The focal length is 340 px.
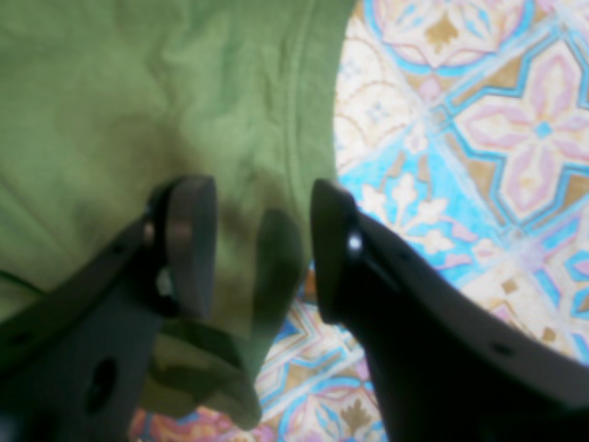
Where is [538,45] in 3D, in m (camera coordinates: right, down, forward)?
(0.125, -0.091, 0.188)

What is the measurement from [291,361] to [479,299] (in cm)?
11.1

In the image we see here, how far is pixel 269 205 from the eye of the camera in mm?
191

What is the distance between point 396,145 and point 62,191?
0.19 m

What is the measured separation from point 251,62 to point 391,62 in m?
0.08

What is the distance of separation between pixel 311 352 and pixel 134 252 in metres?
0.15

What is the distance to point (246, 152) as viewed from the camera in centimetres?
18.8

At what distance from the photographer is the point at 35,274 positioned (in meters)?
0.19

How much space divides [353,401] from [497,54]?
20.6 centimetres

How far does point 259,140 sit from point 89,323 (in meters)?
0.14

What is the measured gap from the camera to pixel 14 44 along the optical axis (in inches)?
7.11

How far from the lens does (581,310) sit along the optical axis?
0.20m

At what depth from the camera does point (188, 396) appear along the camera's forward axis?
0.557ft

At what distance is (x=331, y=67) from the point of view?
18.7 centimetres

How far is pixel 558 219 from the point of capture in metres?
0.20

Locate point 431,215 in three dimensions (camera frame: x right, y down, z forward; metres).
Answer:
(0.074, -0.003, 0.193)

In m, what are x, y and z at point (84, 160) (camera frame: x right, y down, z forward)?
(-0.123, -0.036, 0.185)

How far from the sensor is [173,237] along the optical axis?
0.08m
